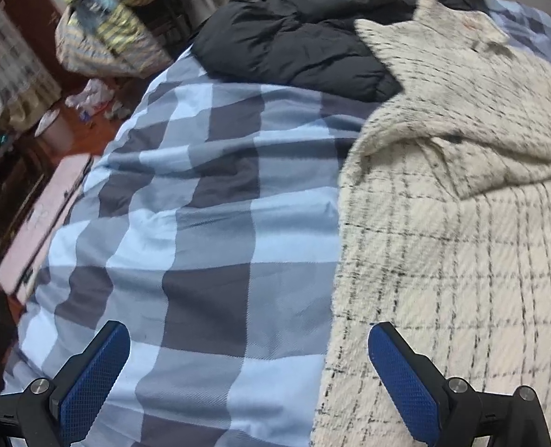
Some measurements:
The 3D distance between pixel [195, 126] and pixel [149, 149] comes to 2.7 inches.
Relative to the camera, pixel [492, 191] sits at a depth of 7.1 inches.
Of pixel [114, 91] and pixel [452, 254], the one sitting further away is pixel [114, 91].
Depth comparison of pixel [195, 126] and pixel [292, 192]: the farther is pixel [195, 126].
Between pixel [451, 260] and pixel [149, 149], the more distant from the lens is pixel [149, 149].
Taking depth into account, pixel [114, 91] and pixel [451, 260] are 86.8 inches apart.
